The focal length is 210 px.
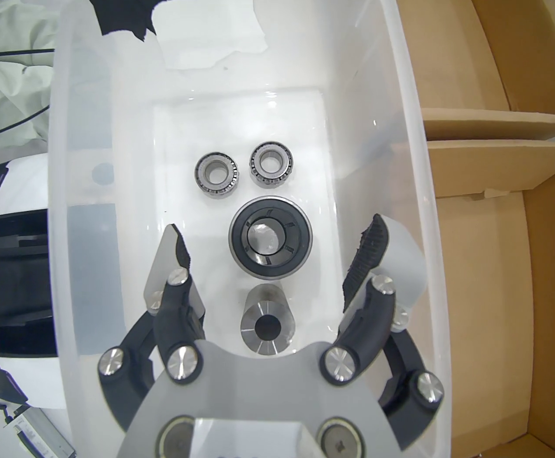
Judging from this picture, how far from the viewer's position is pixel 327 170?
7.86 inches

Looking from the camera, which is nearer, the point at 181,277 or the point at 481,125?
the point at 181,277

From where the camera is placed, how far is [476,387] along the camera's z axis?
7.90 inches

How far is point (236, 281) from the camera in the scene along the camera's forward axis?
7.59 inches

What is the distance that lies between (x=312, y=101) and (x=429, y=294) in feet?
0.620

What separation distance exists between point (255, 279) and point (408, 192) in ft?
0.460

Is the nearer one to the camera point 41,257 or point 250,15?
point 250,15

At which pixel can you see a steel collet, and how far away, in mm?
(267, 324), 144 mm

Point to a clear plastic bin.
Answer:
[391, 128]

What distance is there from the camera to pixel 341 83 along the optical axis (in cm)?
16.9

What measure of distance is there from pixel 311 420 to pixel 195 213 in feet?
0.576

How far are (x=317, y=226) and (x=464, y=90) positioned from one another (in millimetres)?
219

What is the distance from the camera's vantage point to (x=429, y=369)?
0.110 m

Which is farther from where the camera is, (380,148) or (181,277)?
(380,148)

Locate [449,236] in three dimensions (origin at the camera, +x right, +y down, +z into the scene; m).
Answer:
(0.167, 0.007, 0.201)

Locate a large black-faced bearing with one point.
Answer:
[269, 269]

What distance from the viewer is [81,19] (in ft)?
0.326

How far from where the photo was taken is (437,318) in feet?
0.346

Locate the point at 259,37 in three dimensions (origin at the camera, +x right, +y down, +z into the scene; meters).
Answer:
(-0.013, -0.138, 0.138)

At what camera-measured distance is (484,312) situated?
0.202 meters
